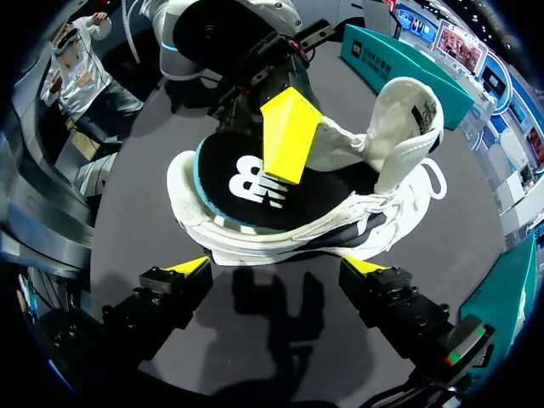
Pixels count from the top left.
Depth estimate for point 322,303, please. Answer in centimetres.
16.5

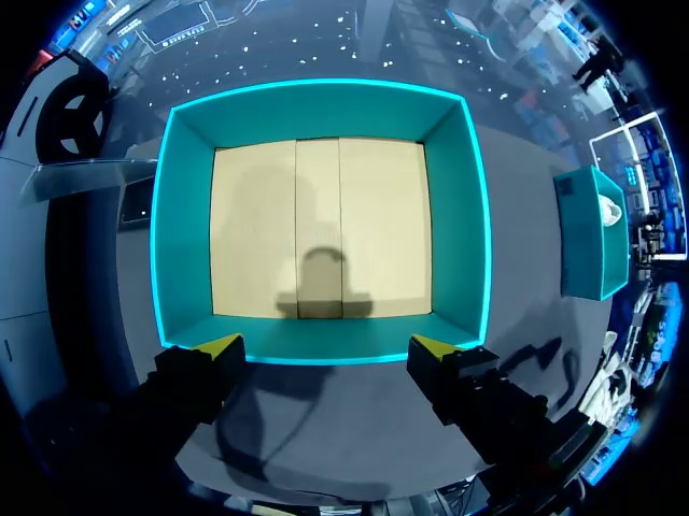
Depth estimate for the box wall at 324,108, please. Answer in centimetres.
24.6

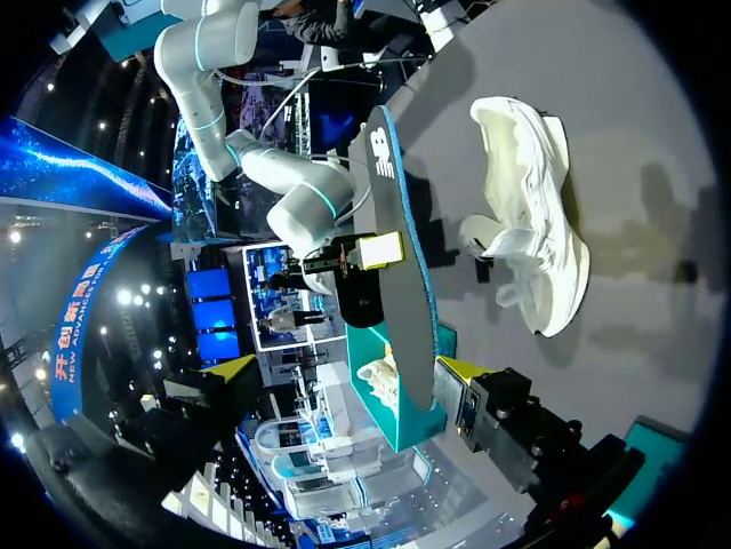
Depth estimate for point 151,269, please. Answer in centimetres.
434.2

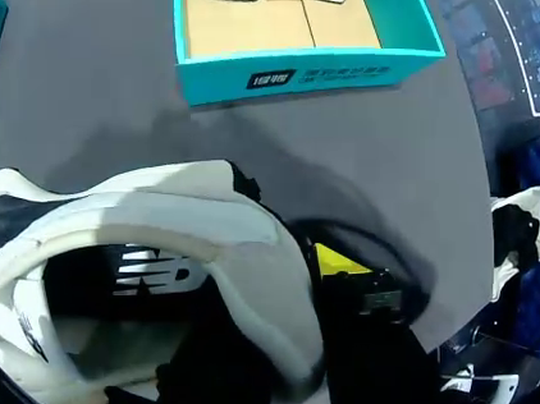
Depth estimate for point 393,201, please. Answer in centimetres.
43.9

